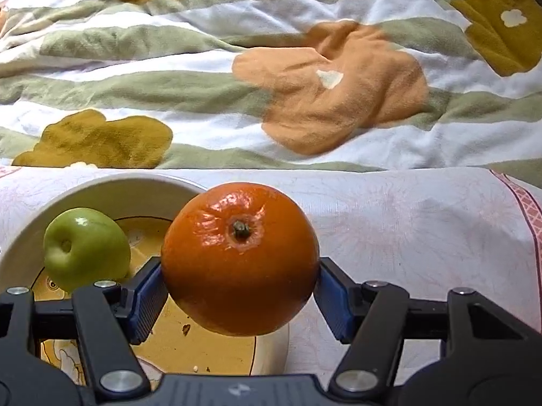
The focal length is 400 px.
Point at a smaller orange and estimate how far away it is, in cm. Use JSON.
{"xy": [239, 253], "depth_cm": 11.3}
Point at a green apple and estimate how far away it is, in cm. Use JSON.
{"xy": [87, 248], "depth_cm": 20.5}
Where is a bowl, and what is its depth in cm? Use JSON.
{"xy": [144, 202], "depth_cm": 25.7}
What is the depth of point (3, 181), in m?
0.336
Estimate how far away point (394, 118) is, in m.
0.507
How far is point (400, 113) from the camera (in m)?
0.505
